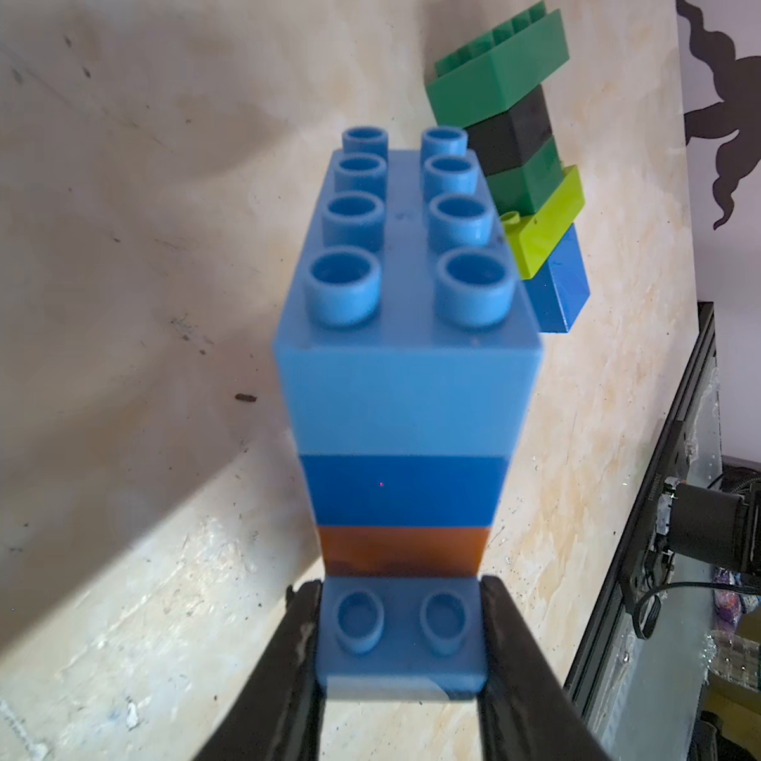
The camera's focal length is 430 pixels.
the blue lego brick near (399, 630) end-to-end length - 1 inch.
